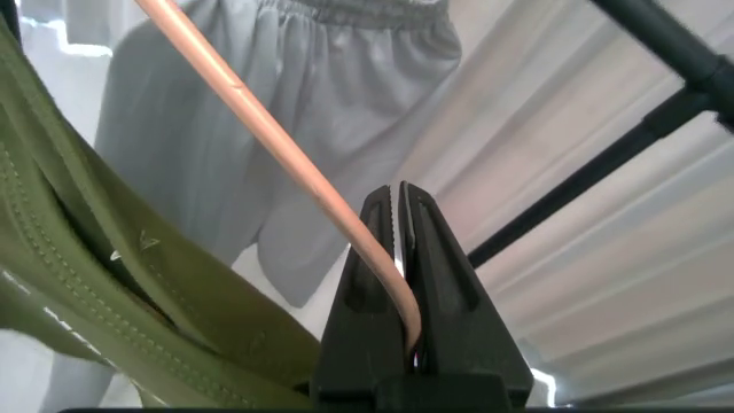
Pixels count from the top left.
Need depth of the surface at (582, 215) from the camera. Tell me briefly.
Answer: Approximately 107.3 cm.
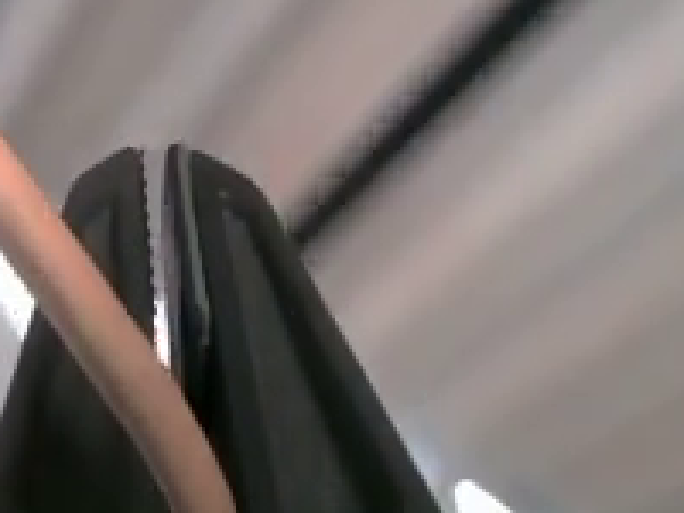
Need depth of the surface at (83, 114) from the camera. Tell me briefly.
Answer: Approximately 125.8 cm.
